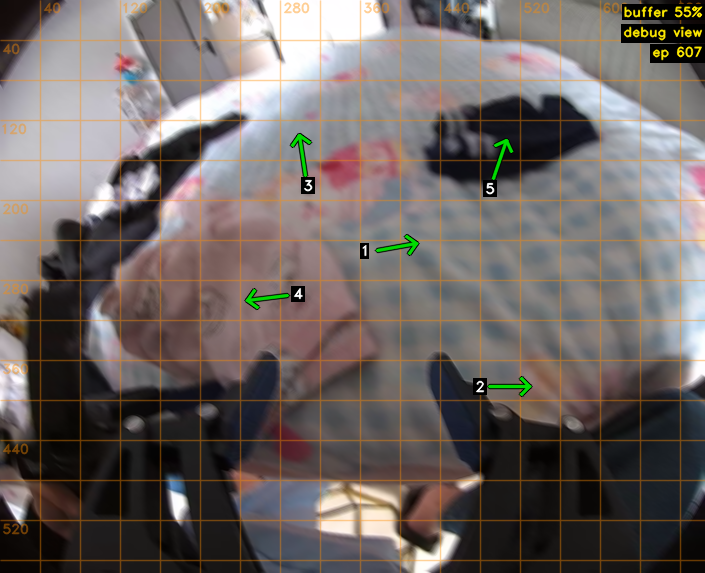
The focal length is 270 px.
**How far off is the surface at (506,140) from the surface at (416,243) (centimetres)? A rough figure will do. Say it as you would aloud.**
Sixteen centimetres.

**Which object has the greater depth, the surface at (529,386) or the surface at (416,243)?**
The surface at (416,243).

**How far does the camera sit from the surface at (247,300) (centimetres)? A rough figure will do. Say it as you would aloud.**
Nineteen centimetres.

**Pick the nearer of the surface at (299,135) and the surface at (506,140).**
The surface at (506,140).

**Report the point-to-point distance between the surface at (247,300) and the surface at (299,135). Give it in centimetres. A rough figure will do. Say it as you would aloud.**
Thirty-seven centimetres.

